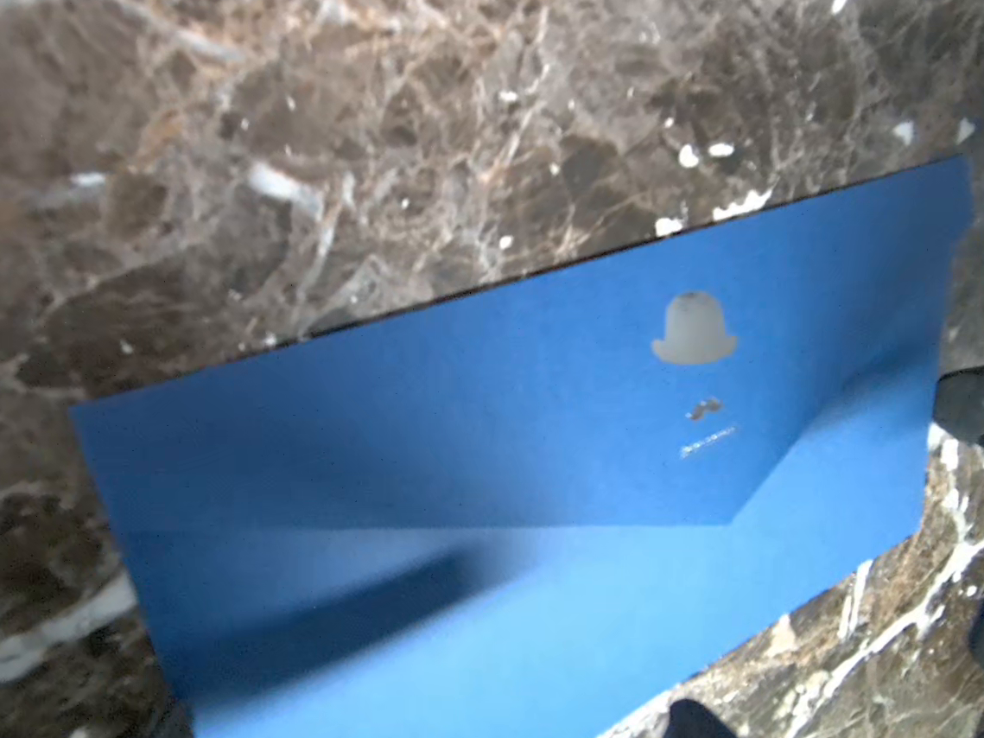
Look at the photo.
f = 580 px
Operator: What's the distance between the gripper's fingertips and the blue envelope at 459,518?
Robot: 1.3 inches.
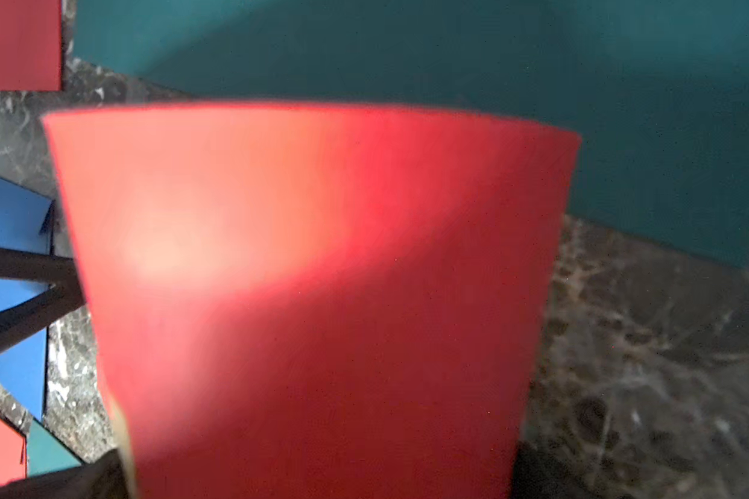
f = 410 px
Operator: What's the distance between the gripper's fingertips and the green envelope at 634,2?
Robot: 4.4 inches.
